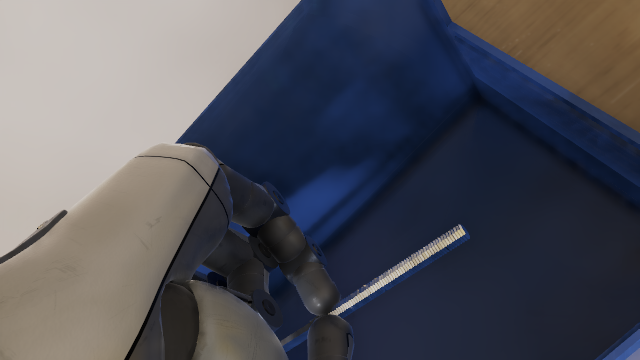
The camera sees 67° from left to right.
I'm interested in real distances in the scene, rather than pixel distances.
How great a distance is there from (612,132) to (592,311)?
3.13 inches

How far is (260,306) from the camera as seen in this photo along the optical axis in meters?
0.154

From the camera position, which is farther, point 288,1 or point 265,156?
point 288,1

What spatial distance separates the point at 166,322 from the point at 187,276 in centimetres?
1.6

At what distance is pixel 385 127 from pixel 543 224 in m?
0.086

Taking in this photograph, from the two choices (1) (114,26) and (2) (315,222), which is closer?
(2) (315,222)

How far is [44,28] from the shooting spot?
0.288m

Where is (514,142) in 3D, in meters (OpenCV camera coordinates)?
(0.097, -0.019, 0.241)

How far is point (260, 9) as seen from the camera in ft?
1.115

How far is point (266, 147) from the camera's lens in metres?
0.212

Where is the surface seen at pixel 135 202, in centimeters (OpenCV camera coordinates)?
(-4.0, 0.5, 10.5)

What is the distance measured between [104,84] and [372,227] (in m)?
0.206

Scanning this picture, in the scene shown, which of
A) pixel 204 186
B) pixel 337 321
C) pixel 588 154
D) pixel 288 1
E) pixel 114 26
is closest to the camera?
pixel 204 186

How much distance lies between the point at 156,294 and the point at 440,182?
191 mm

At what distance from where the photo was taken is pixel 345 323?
0.548 ft

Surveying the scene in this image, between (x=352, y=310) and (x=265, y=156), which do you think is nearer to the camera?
(x=352, y=310)

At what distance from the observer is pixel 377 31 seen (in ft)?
0.664

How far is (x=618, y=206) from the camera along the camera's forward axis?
204 mm

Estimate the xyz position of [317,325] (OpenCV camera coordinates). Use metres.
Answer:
(-0.001, 0.050, 0.165)

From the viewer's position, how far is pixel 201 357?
9.2 centimetres

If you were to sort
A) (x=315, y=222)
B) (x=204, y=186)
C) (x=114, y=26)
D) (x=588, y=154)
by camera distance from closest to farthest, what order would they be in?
(x=204, y=186) < (x=588, y=154) < (x=315, y=222) < (x=114, y=26)

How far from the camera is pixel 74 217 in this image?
0.100 m

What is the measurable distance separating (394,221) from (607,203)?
10.0 centimetres
